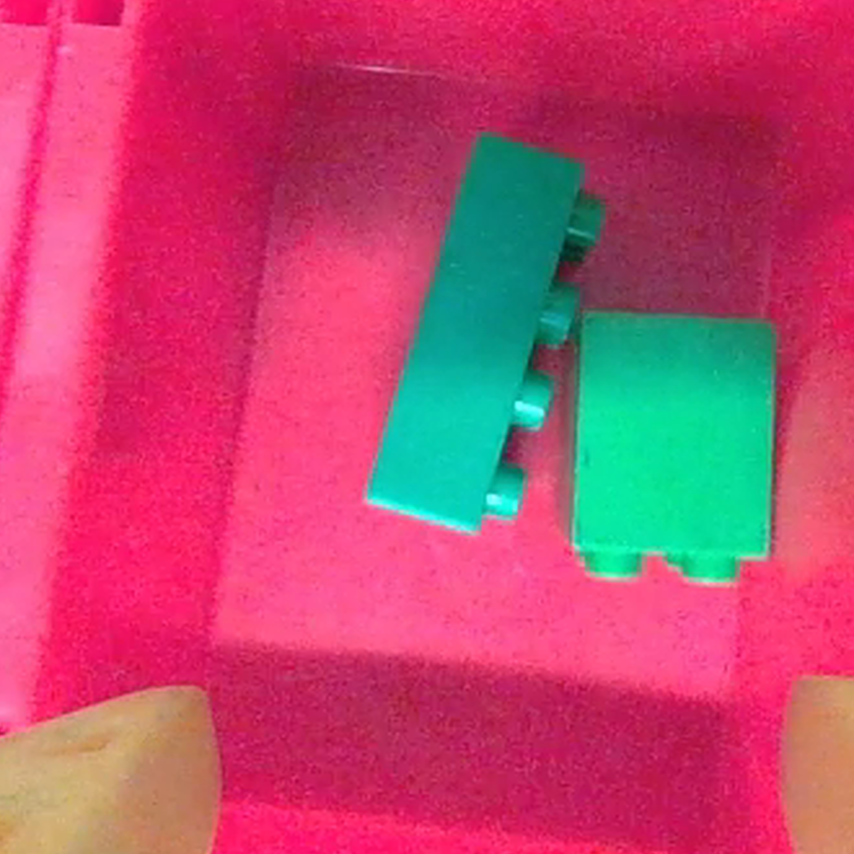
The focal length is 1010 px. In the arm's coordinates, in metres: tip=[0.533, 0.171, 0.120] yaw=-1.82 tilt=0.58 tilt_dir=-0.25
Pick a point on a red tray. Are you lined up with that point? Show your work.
Red tray: pixel (500, 762)
Where the gripper would land: (496, 610)
Offset right in the picture ≈ 0.000 m
Offset up in the picture ≈ -0.027 m
Picture right, in the arm's axes = (cos(yaw), sin(yaw)) = (cos(-1.82), sin(-1.82)) = (-0.247, -0.969)
Picture up, in the arm's axes = (-sin(yaw), cos(yaw)) = (0.969, -0.247)
Move = offset right × picture right + offset up × picture up = 0.000 × (-0.247, -0.969) + (-0.027) × (0.969, -0.247) = (-0.026, 0.007) m
New position = tip + move = (0.533, 0.171) + (-0.026, 0.007) = (0.507, 0.178) m
Length of the move = √((-0.026)² + 0.007²) = 0.027 m
Lined up (within 0.02 m)? 0.027 ≥ 0.02, so no
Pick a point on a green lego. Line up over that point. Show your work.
Green lego: pixel (524, 221)
Where the gripper would land: (496, 610)
Offset right in the picture ≈ 0.005 m
Offset up in the picture ≈ 0.066 m
Picture right, in the arm's axes = (cos(yaw), sin(yaw)) = (cos(-1.82), sin(-1.82)) = (-0.247, -0.969)
Picture up, in the arm's axes = (-sin(yaw), cos(yaw)) = (0.969, -0.247)
Move = offset right × picture right + offset up × picture up = 0.005 × (-0.247, -0.969) + 0.066 × (0.969, -0.247) = (0.063, -0.021) m
New position = tip + move = (0.533, 0.171) + (0.063, -0.021) = (0.596, 0.150) m
Length of the move = √(0.063² + (-0.021)²) = 0.066 m
Lined up to begin with (within 0.02 m)? 0.066 ≥ 0.02, so no
